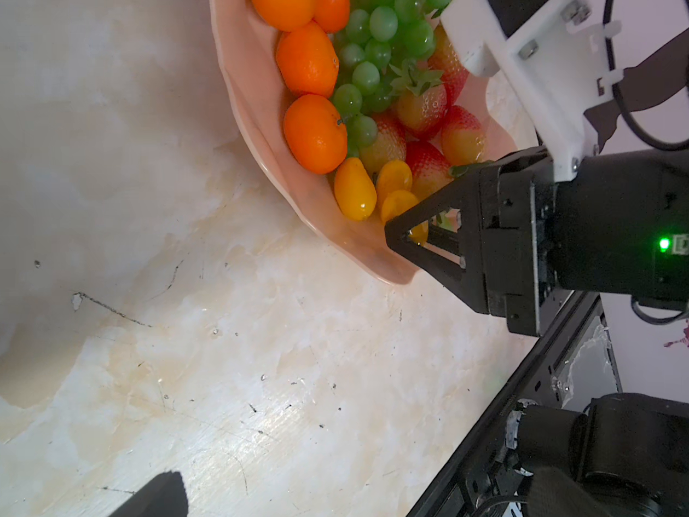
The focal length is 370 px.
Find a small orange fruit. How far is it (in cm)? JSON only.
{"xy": [307, 59], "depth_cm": 21.5}
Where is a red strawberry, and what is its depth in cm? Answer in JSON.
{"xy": [460, 132], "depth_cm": 26.7}
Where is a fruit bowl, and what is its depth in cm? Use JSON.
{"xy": [245, 39], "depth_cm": 19.2}
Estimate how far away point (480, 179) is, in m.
0.166
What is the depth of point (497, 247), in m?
0.162
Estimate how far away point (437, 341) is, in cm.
33.2
